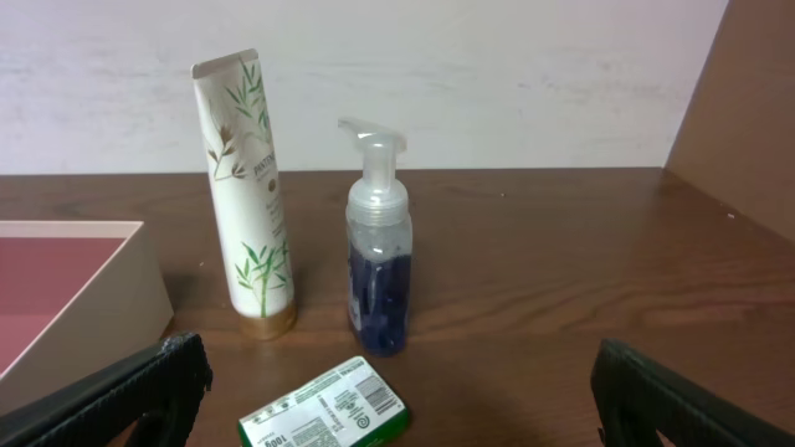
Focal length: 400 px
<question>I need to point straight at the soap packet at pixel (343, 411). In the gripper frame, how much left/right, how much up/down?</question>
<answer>left 3.1 cm, then down 13.2 cm</answer>
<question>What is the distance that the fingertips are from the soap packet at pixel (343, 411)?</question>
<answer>16.7 cm</answer>
